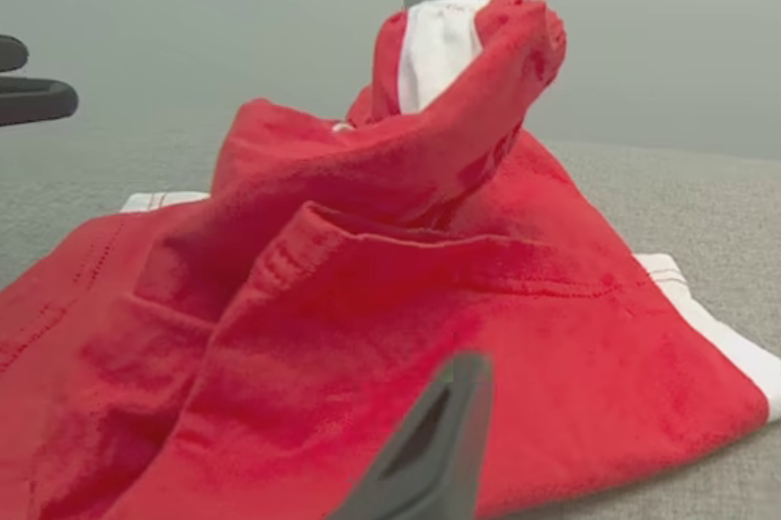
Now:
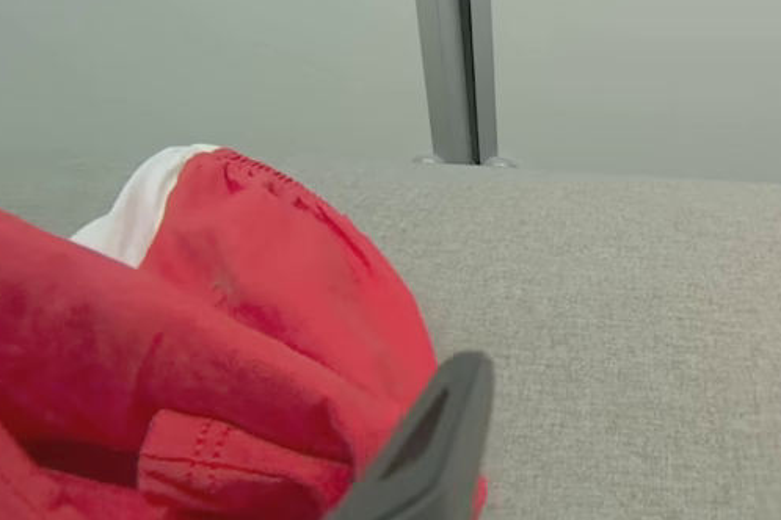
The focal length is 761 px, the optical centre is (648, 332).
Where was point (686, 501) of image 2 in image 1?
[664, 489]
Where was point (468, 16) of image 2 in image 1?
out of view
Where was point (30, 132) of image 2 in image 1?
out of view
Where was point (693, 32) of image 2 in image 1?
[688, 0]
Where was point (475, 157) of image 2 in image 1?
hidden
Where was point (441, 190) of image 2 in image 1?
hidden
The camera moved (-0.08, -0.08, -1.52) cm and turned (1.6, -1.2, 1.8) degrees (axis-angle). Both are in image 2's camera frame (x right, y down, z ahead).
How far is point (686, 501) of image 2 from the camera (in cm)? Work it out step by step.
In image 1: (664, 489)
Lens distortion: small
Corrected for the turn = (664, 489) rotated by (-1.6, 1.2, -1.8) degrees = (685, 511)
Disparity in y = 511 - 501 = 10 px
Pixels from centre = 511 - 332 = 179 px
Depth = (focal length * move down - pixels from centre * move ahead) / disparity = (761 * (-0.08) - 179 * (-1.52)) / 10 = (-60.88 - (-272.08)) / 10 = 211.2 / 10 = 21.1 cm
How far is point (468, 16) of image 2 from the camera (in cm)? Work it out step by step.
In image 1: out of view, so can't triangulate
Estimated depth ≈ 68.9 cm
